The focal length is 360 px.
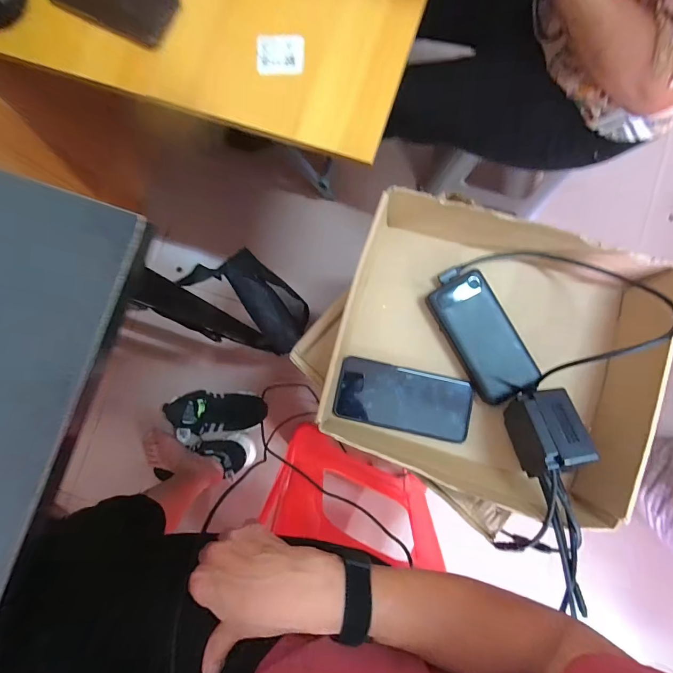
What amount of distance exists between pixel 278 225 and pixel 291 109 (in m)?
0.50

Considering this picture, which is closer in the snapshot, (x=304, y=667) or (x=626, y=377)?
(x=304, y=667)

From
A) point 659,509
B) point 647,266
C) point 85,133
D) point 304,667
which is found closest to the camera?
point 304,667

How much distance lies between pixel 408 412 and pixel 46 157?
2.533ft

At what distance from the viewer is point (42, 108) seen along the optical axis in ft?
2.04

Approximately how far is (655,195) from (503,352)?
2.955 ft

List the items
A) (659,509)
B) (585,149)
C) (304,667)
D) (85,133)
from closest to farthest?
(304,667) → (585,149) → (85,133) → (659,509)

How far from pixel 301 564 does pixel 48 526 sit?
0.37 m

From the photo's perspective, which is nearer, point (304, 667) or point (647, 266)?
point (304, 667)

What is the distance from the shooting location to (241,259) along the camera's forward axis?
653mm

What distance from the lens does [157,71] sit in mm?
463

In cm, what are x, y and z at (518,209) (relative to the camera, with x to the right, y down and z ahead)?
(44.8, -31.1, 89.0)

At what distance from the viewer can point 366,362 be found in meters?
0.46

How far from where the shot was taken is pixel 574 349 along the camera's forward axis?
1.484 feet

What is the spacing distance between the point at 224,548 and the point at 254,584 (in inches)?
1.48

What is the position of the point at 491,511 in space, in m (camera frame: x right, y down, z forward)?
(0.190, 0.214, 0.443)

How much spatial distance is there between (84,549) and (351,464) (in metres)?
0.45

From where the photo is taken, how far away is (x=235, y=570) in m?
0.28

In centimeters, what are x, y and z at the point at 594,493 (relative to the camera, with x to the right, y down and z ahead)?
(28.4, 17.2, 39.8)

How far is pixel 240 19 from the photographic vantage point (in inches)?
18.21

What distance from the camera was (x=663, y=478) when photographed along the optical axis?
79.3 centimetres

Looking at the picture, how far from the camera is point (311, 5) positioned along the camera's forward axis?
469 mm
